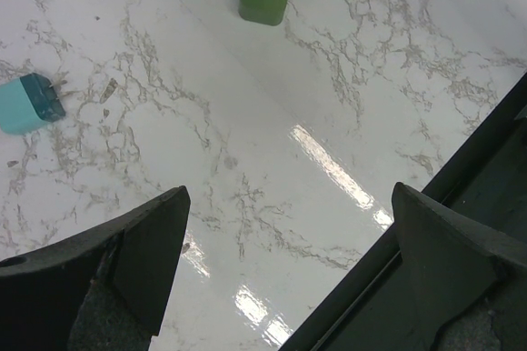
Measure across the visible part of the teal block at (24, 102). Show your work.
Actual size ≈ 4.5 cm
Edge pixels: (14, 79), (36, 129)
Size in the image = sqrt((36 - 14)^2 + (129 - 79)^2) = 55 px
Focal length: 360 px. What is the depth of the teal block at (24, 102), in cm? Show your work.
Depth = focal length * actual size / size in the image = 360 * 4.5 / 55 = 29.5 cm
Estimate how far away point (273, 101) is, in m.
0.368
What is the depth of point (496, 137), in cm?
42.0
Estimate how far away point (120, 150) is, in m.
0.338
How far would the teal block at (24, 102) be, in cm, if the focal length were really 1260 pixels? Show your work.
Depth = focal length * actual size / size in the image = 1260 * 4.5 / 55 = 103.1 cm
